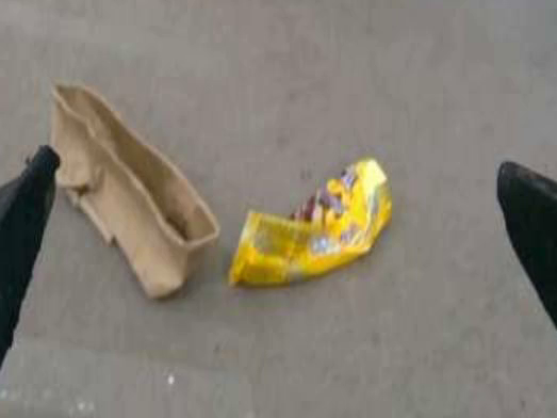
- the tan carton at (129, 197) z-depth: 49 cm.
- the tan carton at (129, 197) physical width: 9 cm.
